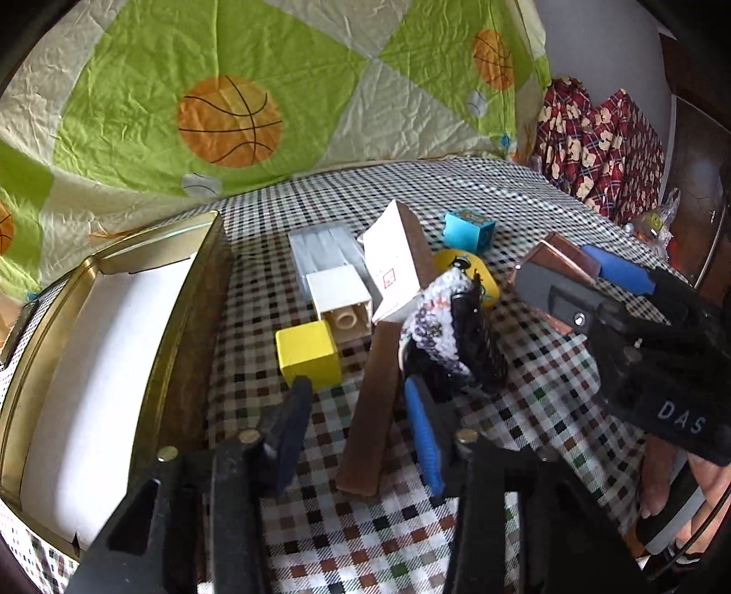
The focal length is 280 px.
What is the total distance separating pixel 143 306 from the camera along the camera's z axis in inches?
8.08

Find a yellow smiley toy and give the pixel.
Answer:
(465, 270)

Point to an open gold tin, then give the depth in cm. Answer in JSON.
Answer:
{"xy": [197, 292], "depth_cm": 15.8}

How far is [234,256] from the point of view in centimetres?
26.3

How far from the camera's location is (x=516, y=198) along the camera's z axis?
1.189ft

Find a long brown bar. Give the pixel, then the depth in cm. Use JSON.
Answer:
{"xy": [373, 411], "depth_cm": 11.3}

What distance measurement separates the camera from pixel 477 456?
0.066 m

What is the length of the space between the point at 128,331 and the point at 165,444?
0.153 metres

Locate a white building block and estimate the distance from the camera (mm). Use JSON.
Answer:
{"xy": [343, 301], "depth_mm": 158}

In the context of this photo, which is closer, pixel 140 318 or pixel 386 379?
pixel 386 379

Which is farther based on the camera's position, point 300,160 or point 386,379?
point 300,160

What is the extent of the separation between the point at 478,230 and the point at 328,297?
0.496 ft

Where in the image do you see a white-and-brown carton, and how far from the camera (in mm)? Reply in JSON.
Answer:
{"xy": [397, 260], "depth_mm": 162}

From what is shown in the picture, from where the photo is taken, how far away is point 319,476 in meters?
0.115

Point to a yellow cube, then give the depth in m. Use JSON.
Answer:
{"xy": [308, 354], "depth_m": 0.134}

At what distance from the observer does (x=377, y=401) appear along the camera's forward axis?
0.384ft

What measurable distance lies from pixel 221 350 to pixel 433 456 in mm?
152

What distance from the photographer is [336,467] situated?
0.388 feet

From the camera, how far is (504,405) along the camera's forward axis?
13.4 centimetres

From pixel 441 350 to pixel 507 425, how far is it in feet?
0.200

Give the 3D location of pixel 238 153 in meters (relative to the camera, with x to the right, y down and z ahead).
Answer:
(-0.179, -0.239, 0.344)

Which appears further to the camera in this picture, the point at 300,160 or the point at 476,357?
the point at 300,160

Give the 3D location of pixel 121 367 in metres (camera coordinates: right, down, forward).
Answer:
(-0.181, 0.042, 0.154)
